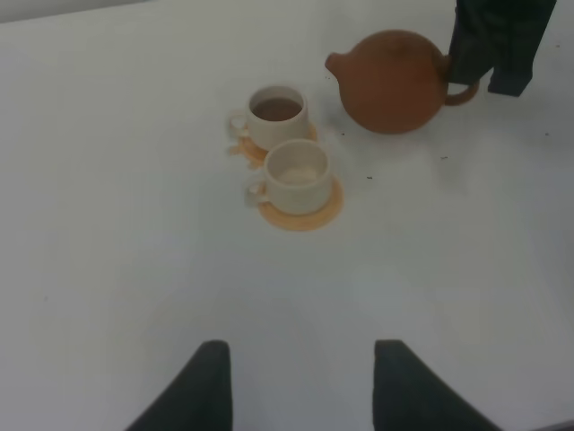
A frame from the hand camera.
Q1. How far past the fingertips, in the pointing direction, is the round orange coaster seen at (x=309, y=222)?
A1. Counting only the direction the gripper points, the round orange coaster seen at (x=309, y=222) is ahead of the jaw tips by 0.233 m.

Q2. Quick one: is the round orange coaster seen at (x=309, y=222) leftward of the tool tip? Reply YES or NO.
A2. NO.

